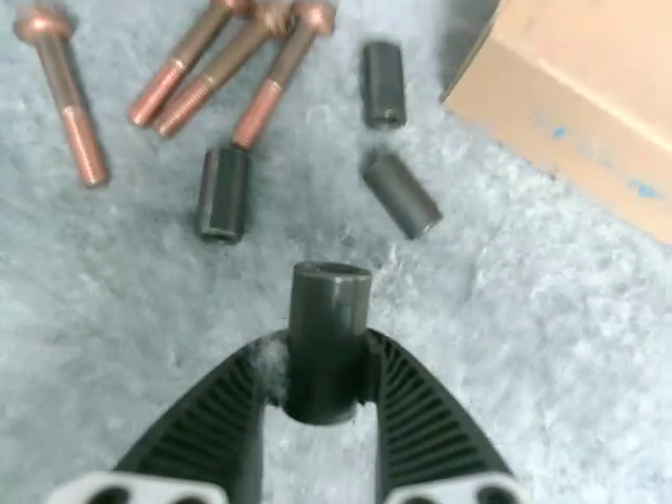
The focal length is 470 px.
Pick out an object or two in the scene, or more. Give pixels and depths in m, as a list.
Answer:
- cardboard box (588, 95): 0.168 m
- grey carpet (525, 316): 0.202 m
- dark sleeve (328, 299): 0.107 m

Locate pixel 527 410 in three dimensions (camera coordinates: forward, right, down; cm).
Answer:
(19.3, 7.4, 6.4)

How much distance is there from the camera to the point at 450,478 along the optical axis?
0.260 feet

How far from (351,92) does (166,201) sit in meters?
0.092

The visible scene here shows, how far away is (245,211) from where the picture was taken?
7.25 inches

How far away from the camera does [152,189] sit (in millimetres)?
186

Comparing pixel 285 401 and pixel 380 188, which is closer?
pixel 285 401

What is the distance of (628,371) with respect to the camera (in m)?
0.205

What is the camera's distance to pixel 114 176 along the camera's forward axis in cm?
18.5

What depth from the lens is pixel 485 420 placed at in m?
0.189

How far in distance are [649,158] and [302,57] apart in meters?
0.142

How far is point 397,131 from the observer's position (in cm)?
21.0

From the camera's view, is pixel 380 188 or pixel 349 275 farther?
pixel 380 188

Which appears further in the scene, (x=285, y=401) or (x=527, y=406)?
(x=527, y=406)

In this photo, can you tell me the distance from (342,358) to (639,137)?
139 mm

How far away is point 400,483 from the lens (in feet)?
0.263

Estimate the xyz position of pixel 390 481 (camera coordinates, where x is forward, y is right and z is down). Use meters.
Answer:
(0.081, 0.007, 0.039)

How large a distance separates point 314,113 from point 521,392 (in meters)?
0.145
